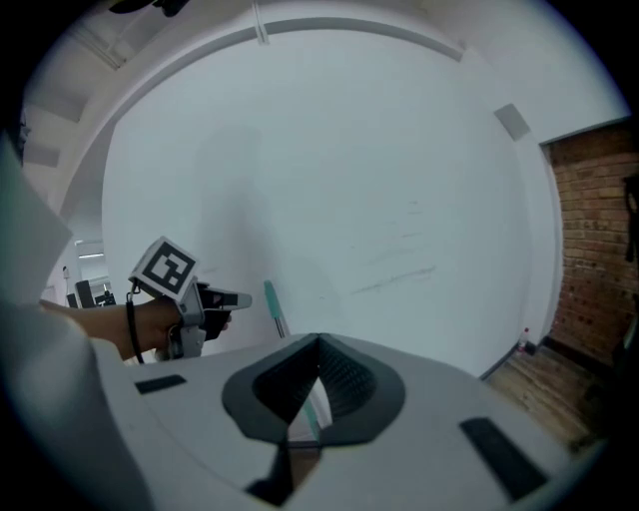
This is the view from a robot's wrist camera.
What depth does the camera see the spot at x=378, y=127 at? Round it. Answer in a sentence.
Its depth is about 36cm.
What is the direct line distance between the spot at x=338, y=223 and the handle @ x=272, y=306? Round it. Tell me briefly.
About 29cm, straight-line.
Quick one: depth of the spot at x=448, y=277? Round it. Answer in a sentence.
The camera is 40cm from the spot at x=448, y=277.
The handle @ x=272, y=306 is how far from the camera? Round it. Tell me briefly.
Depth: 39cm.
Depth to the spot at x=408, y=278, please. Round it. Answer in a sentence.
It's roughly 40cm from the lens.
